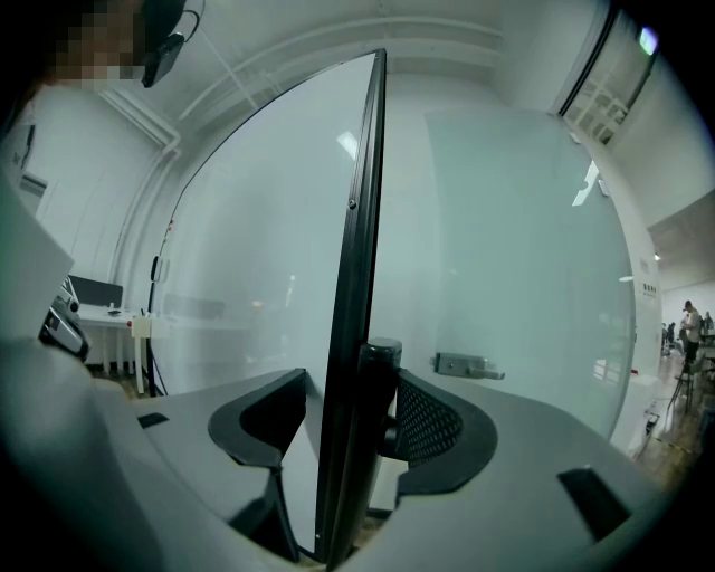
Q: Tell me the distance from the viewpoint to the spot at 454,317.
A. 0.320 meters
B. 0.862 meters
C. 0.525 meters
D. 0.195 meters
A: C
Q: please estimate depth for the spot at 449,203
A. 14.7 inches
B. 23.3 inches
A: B
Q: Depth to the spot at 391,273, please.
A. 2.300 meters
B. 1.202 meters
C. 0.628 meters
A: C
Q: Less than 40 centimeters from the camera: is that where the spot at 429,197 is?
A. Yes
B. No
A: B
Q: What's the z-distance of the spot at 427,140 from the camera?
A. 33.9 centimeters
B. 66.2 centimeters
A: B
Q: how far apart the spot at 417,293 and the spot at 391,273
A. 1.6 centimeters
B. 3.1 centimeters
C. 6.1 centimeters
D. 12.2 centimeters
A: D
